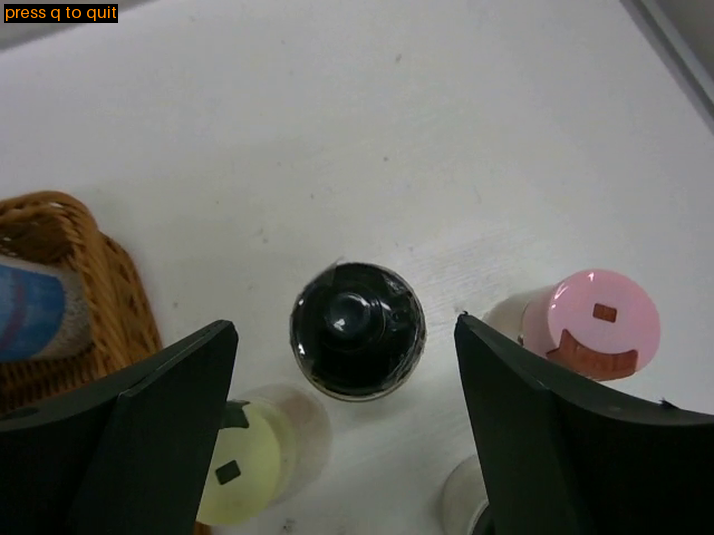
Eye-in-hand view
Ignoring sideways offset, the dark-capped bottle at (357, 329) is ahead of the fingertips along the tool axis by 10 millimeters.
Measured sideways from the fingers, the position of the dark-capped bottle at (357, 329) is 4 millimeters to the right.
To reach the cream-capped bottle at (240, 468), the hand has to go left.
